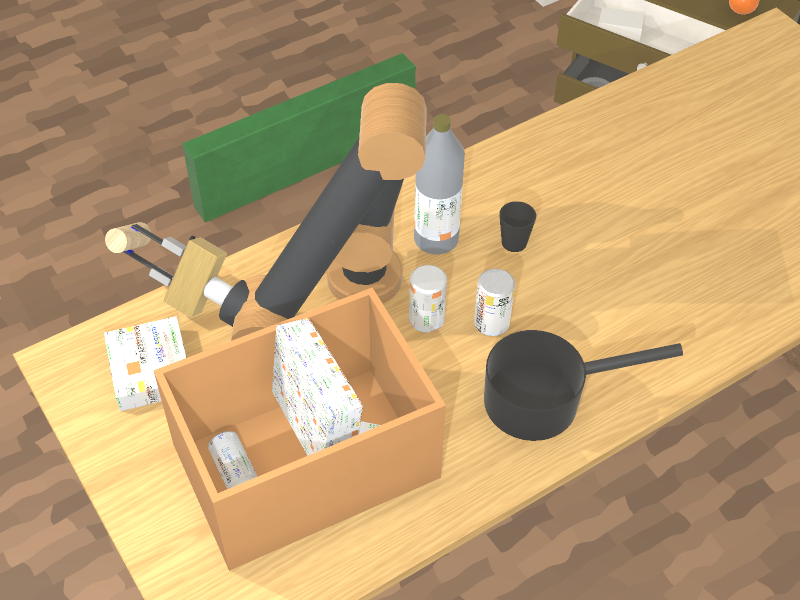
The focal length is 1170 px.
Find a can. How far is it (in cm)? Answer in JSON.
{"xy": [494, 302], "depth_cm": 206.7}
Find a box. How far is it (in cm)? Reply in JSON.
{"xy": [140, 359], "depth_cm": 205.7}
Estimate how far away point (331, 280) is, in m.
2.184
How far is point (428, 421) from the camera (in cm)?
180.2
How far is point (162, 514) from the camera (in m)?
1.915
